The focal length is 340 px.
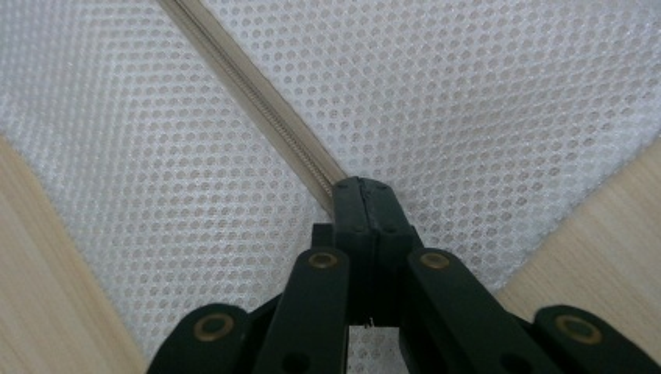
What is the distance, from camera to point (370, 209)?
0.270ft

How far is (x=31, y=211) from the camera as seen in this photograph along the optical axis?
4.95 inches

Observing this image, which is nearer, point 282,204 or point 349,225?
point 349,225

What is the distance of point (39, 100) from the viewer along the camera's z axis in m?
0.129

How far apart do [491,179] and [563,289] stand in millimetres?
40

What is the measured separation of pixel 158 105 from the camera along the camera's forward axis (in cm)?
12.3

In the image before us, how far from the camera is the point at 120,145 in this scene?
0.401 ft

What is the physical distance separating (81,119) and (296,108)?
0.082m

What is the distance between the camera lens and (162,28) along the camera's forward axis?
0.411 ft

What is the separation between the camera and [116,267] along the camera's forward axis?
119 mm

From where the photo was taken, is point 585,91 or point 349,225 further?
point 585,91

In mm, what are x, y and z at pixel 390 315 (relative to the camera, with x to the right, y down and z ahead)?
(14, 29, 77)

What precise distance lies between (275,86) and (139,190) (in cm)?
6.1

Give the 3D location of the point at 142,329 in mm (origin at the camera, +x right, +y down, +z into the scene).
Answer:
(-65, 49, 116)

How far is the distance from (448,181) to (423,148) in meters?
0.012

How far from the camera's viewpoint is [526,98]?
108mm

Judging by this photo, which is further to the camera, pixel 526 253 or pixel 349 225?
pixel 526 253

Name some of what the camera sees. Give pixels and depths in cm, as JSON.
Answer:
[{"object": "zipper tape", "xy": [258, 100], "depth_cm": 11.9}]
